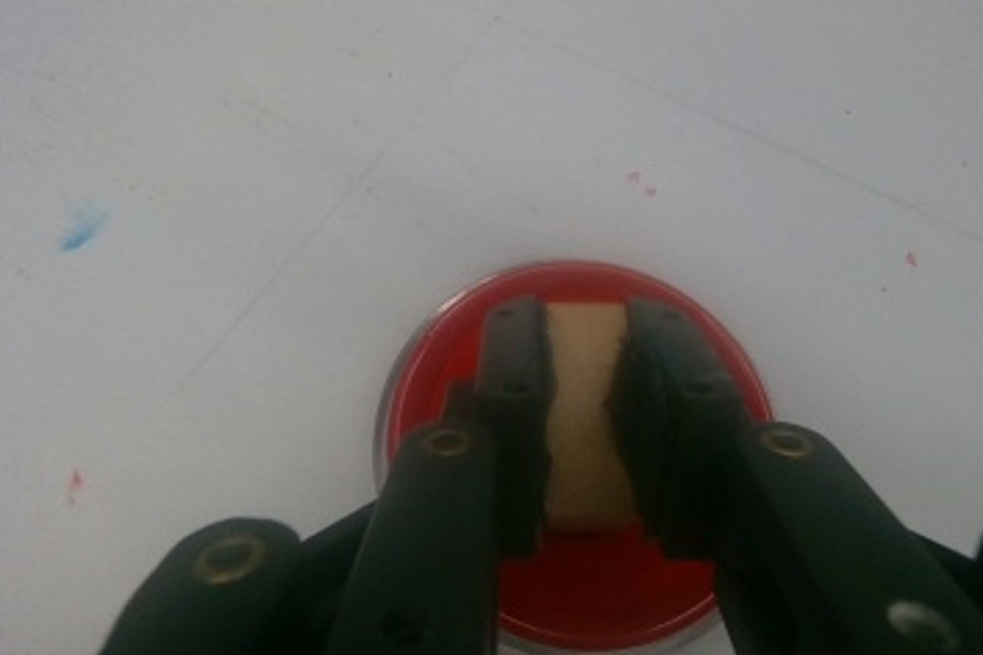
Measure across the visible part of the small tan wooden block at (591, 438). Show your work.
True size ≈ 3.5 cm
Opposite edges: (591, 303), (591, 528)
Apparent size = 528 − 303 = 225 px
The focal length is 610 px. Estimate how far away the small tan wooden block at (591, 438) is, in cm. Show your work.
Distance = focal length × true size ÷ apparent size = 610 × 3.5 ÷ 225 = 9.5 cm
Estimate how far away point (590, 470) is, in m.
0.089
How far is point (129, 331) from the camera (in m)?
0.133
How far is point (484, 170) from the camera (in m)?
0.158
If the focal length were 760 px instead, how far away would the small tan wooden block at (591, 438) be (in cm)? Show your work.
Distance = focal length × true size ÷ apparent size = 760 × 3.5 ÷ 225 = 11.8 cm
